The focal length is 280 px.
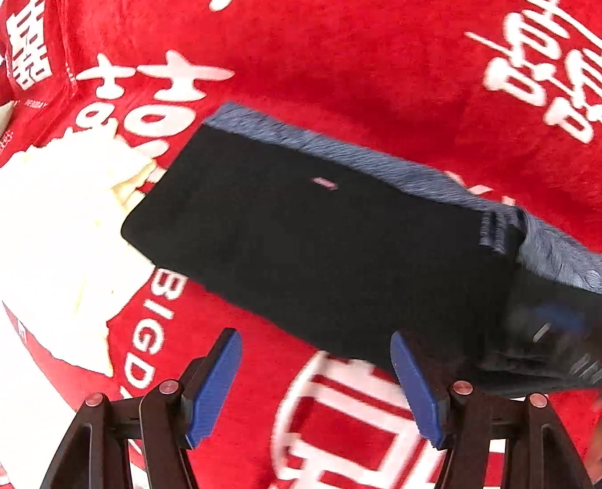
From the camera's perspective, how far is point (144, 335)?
0.224 metres

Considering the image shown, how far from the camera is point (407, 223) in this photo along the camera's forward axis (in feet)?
0.784

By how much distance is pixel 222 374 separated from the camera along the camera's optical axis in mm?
87

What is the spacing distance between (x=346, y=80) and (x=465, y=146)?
0.162m

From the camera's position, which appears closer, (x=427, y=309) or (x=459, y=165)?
(x=427, y=309)

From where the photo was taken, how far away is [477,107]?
8.77 inches

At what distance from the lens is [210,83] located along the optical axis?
1.123 ft

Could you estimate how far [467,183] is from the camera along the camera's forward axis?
0.952 feet

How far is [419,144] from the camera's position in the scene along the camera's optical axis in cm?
30.7

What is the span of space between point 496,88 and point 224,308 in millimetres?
346

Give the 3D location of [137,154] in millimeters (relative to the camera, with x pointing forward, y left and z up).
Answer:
(299, 213, 120)

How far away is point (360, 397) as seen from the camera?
216 mm

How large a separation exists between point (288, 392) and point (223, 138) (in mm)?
255

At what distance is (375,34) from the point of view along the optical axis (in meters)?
0.210

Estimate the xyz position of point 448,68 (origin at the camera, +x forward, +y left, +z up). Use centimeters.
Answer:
(20.7, -14.5, 18.1)

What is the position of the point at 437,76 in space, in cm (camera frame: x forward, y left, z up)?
(22.0, -13.7, 17.6)

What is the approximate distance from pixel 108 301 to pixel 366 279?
256 mm

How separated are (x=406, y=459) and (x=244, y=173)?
12.07 inches

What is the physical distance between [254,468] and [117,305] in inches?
8.31
